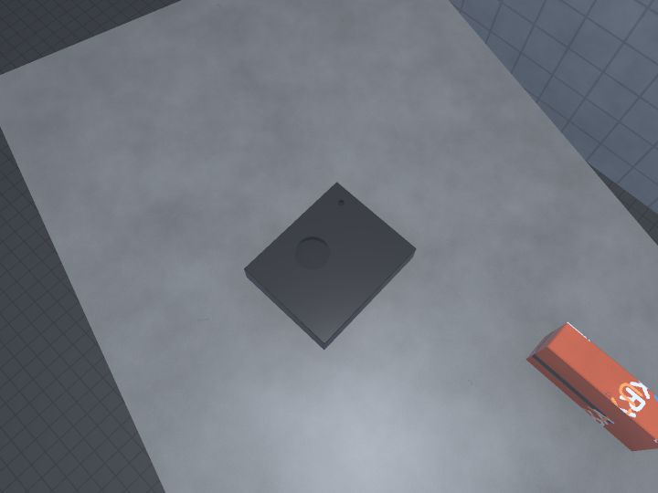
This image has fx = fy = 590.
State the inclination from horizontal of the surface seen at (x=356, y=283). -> 0 degrees.
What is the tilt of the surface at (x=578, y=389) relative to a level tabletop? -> 90 degrees.
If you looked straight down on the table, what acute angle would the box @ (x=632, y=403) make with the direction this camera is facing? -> 49 degrees.
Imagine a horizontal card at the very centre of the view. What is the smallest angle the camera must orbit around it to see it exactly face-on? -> 22 degrees.
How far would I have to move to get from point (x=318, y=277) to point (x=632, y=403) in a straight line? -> 21 centimetres.
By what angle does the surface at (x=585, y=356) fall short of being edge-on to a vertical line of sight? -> 90 degrees.
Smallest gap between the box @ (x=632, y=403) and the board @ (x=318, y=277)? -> 11 centimetres.
